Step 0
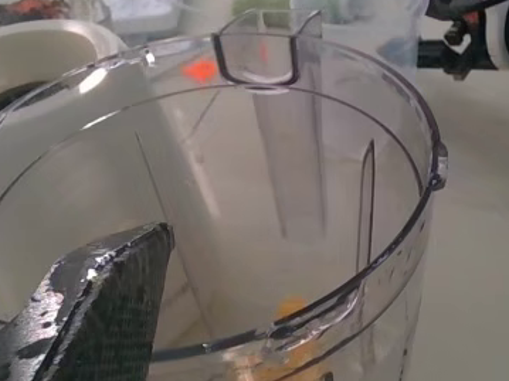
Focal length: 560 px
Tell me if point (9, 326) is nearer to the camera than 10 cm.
Yep.
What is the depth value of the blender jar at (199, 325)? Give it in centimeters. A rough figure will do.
30 cm.
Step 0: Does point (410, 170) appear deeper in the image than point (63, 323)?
Yep.
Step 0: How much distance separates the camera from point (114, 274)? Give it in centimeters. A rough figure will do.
8 cm.
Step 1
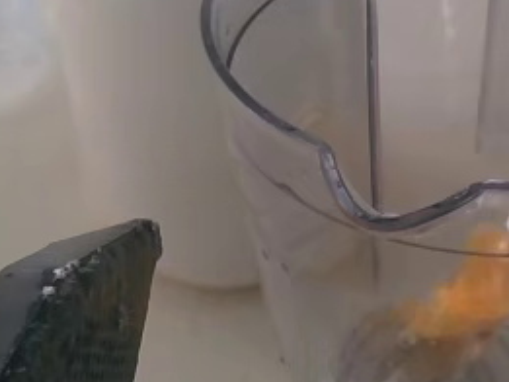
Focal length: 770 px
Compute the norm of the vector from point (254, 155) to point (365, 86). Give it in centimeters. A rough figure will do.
11 cm.
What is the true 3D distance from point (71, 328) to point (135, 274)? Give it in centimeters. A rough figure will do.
2 cm.
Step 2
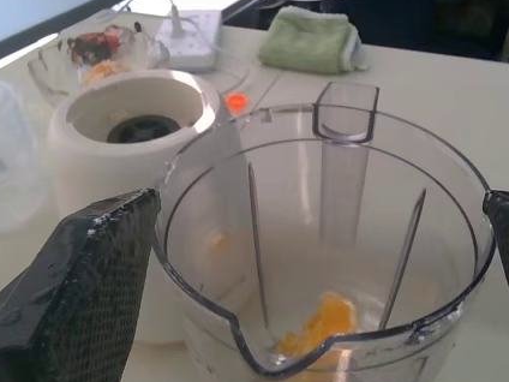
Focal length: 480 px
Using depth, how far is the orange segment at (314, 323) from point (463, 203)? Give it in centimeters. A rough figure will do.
13 cm.
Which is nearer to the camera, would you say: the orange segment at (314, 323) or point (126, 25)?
The orange segment at (314, 323).
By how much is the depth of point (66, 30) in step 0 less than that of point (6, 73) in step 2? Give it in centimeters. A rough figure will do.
36 cm.
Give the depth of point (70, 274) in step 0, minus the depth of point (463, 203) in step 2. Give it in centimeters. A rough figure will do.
-11 cm.
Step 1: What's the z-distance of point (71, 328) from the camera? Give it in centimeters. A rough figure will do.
7 cm.
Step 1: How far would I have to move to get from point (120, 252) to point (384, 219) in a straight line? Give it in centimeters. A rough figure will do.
6 cm.
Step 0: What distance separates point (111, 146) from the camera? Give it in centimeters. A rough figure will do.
21 cm.
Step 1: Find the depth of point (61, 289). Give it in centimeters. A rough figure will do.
8 cm.
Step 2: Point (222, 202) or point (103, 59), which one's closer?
Point (222, 202).
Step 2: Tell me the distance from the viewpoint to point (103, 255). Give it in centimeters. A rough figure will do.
7 cm.
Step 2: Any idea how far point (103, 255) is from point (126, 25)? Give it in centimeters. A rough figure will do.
77 cm.
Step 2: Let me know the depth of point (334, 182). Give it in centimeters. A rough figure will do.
25 cm.
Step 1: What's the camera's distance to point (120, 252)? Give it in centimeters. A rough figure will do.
9 cm.
